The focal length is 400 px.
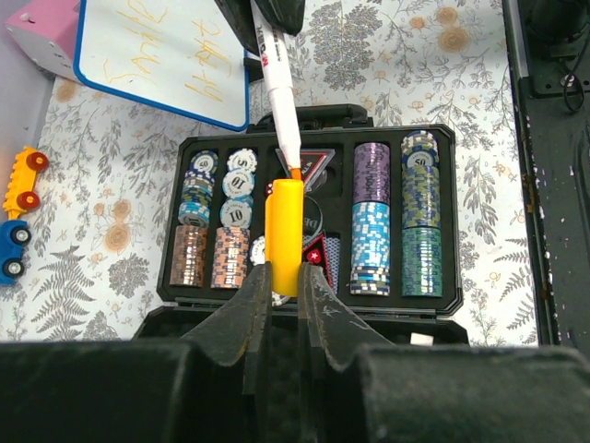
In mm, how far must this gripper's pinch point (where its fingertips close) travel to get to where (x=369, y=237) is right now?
268

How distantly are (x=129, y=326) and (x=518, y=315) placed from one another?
463 millimetres

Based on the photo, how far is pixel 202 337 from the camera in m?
0.081

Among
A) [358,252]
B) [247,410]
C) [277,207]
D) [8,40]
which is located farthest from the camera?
[8,40]

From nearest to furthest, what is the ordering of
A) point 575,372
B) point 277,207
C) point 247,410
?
point 575,372
point 247,410
point 277,207

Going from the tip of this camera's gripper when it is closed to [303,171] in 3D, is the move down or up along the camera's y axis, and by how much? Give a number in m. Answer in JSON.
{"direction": "up", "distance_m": 0.079}

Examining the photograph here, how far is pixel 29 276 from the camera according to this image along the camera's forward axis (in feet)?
1.866

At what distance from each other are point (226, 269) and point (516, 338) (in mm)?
315

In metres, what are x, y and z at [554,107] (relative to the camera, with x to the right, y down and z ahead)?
(0.309, -0.136, 0.468)

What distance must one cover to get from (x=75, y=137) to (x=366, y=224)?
0.495 m

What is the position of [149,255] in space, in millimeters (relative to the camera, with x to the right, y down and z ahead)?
(-196, 46, 535)

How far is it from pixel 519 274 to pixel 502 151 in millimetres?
147

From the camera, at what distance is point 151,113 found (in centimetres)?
60.5

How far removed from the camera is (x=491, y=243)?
1.451ft

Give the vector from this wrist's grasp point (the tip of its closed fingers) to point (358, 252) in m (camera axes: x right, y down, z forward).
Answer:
(0.067, 0.011, 0.258)

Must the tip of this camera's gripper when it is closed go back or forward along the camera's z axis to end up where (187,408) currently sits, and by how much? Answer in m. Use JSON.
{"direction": "back", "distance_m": 0.106}

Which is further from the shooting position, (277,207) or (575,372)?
(277,207)

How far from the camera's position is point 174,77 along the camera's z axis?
47.9cm

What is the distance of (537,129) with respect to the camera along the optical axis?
0.466m

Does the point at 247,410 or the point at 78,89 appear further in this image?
the point at 78,89

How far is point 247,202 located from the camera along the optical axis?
465 mm

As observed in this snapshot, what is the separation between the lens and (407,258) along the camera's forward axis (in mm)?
399

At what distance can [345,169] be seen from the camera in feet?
1.477

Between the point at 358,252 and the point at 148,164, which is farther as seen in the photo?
the point at 148,164

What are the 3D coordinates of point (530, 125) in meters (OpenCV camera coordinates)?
(0.281, -0.115, 0.469)

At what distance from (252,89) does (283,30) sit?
449mm

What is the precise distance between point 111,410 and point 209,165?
1.577 ft
